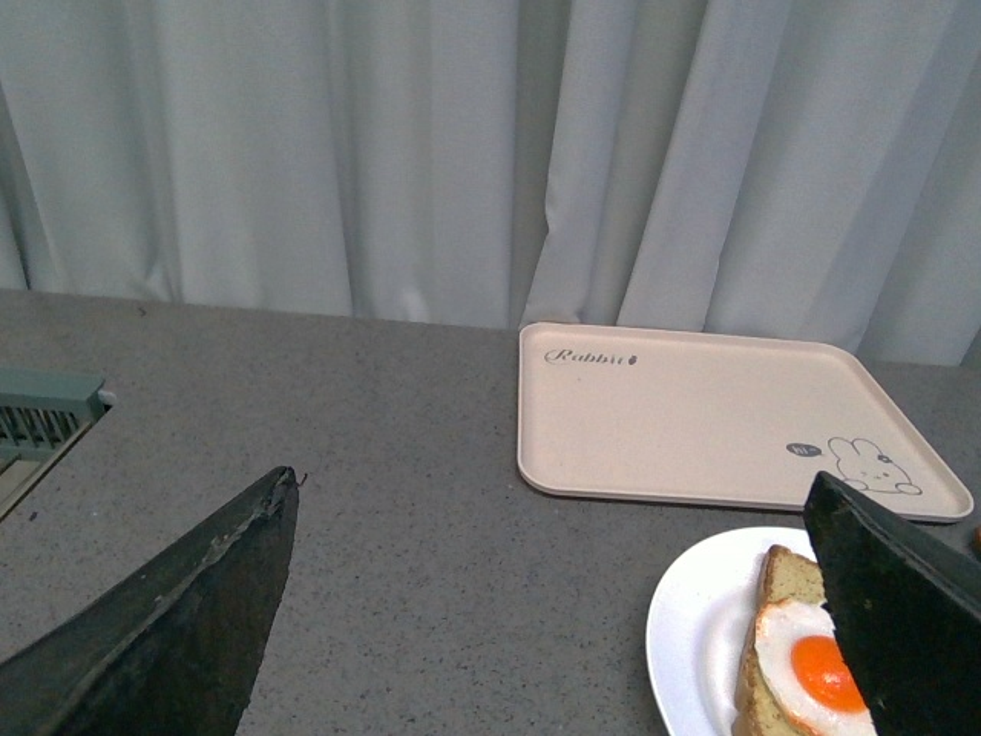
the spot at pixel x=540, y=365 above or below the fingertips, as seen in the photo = above
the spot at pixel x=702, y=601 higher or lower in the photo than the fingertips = lower
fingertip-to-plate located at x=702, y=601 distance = 33.6 cm
